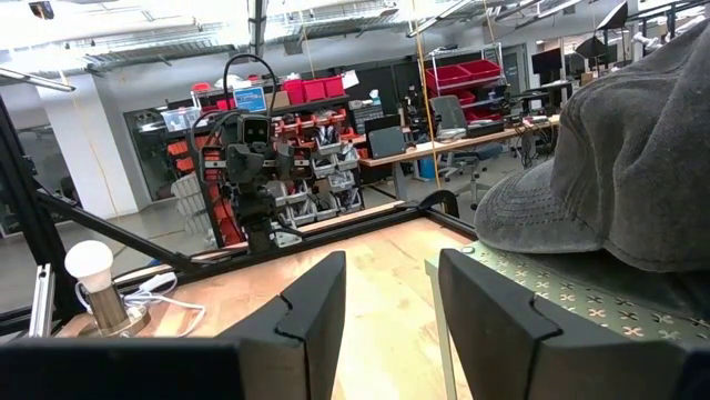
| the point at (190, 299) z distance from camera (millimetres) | 653 |
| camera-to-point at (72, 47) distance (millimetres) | 4668 |
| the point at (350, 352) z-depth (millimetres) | 415 |
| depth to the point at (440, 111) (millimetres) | 3853 |
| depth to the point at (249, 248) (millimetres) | 782 |
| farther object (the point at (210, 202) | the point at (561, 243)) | point at (210, 202) |
